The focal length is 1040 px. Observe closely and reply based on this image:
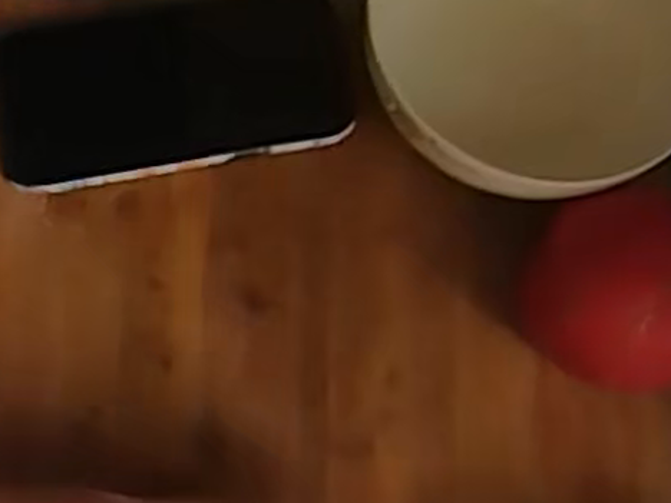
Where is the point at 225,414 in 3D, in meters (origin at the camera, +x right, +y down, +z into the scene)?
(-0.049, 0.072, 0.459)

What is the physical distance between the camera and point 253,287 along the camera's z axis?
0.47 m

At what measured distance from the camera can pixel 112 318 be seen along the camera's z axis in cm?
46.3

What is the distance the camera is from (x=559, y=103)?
1.643 feet

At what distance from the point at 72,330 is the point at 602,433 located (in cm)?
24.0

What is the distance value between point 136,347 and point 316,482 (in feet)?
0.32

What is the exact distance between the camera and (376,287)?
47.9 cm

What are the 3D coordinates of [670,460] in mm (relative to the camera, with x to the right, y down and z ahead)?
(148, 93, 481)

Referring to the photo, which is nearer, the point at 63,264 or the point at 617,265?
the point at 617,265

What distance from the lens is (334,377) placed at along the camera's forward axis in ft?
1.54

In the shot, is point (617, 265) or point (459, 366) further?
point (459, 366)

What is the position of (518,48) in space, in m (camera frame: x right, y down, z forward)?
(0.085, -0.096, 0.497)

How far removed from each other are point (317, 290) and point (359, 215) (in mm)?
40

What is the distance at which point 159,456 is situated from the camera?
0.45 m

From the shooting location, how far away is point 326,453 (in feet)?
1.50

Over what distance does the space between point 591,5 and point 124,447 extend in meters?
0.29

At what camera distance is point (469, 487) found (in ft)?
1.50

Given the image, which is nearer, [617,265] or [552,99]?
[617,265]

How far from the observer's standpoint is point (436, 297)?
18.91 inches

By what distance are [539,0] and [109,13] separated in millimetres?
202

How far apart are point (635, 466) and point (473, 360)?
0.272 ft
